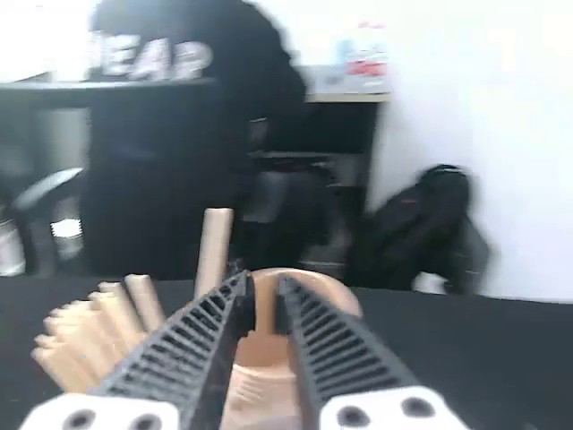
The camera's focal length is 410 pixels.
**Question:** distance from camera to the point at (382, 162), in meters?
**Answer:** Looks like 1.573 meters.

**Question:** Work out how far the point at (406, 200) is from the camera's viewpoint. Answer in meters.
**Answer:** 1.240 meters or so.

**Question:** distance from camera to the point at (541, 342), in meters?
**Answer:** Approximately 0.385 meters.

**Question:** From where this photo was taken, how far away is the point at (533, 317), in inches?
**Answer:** Close to 16.1 inches.

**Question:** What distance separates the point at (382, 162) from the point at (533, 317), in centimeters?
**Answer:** The distance is about 120.6 centimeters.

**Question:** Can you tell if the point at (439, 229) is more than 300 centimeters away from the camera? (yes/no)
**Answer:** No

